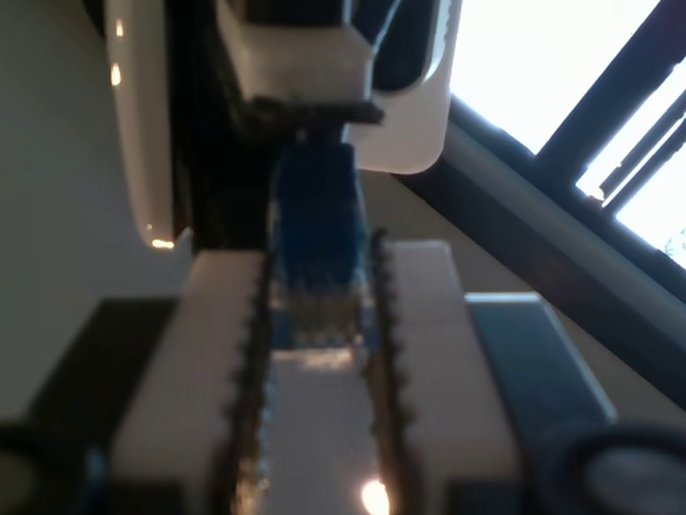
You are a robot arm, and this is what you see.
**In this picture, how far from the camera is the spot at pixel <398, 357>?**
0.092 meters

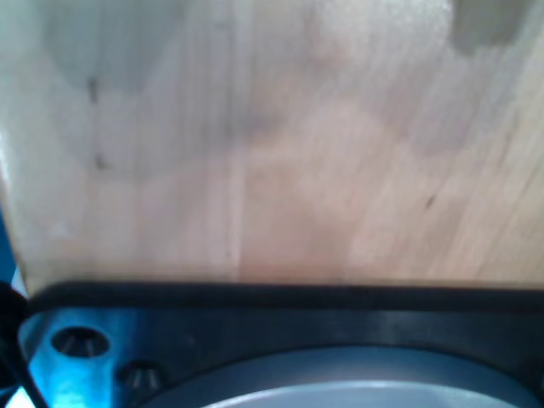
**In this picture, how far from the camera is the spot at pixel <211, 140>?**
0.107 meters

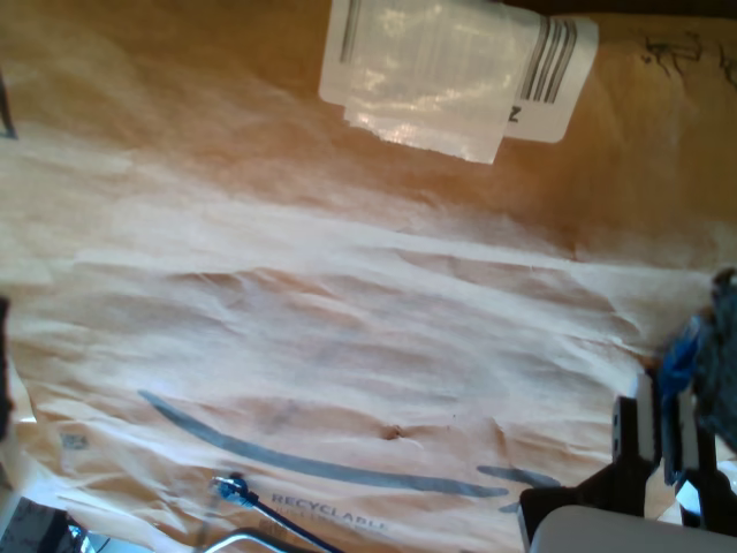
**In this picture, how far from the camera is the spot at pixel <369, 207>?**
0.241 meters

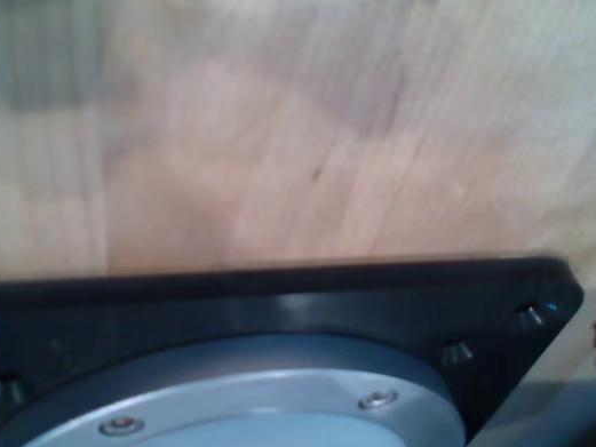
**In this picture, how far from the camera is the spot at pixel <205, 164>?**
0.111 meters

